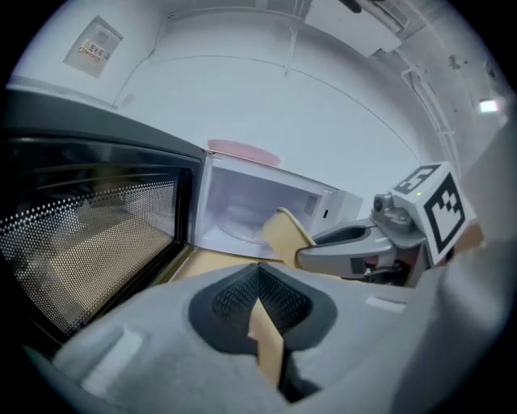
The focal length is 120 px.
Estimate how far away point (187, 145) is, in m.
0.152
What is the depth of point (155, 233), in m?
0.147
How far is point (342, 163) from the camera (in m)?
0.554
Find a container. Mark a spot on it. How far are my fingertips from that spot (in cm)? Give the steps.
Where the fingertips would meet: at (266, 259), depth ≈ 11.0 cm
Container: at (283, 233), depth ≈ 14.9 cm
Ahead = object depth - fingertip depth = 14.9 - 11.0 = 3.9 cm
Right of the fingertips ≈ 2.5 cm
Down from the fingertips ≈ -1.5 cm
Total distance = √(ahead² + right² + down²) = √(3.9² + 2.5² + (-1.5)²) = 4.9 cm
